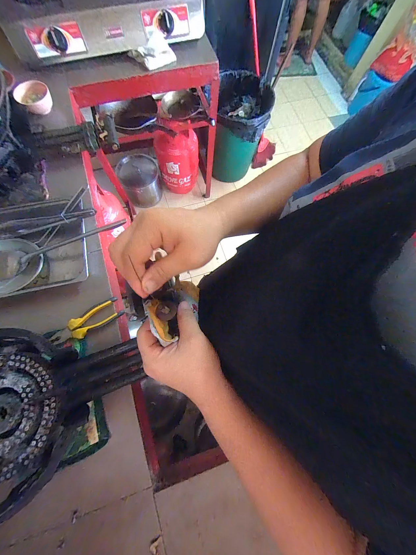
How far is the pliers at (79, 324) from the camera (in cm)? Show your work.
Edges: (50, 336), (116, 301)
True size across the line of sight ≈ 19.6 cm
Apparent size = √((116 − 50)² + (336 − 301)²) = 75 px
Focal length ≈ 190 px
Distance = focal length × true size ÷ apparent size = 190 × 19.6 ÷ 75 = 49.7 cm
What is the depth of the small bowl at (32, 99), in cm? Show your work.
Edges: (13, 97), (52, 97)
True size across the line of sight ≈ 14.2 cm
Apparent size = 52 − 13 = 39 px
Distance = focal length × true size ÷ apparent size = 190 × 14.2 ÷ 39 = 69.2 cm
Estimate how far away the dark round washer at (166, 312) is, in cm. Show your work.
Edges: (155, 311), (177, 311)
True size across the line of sight ≈ 2.9 cm
Apparent size = 177 − 155 = 22 px
Distance = focal length × true size ÷ apparent size = 190 × 2.9 ÷ 22 = 25.0 cm
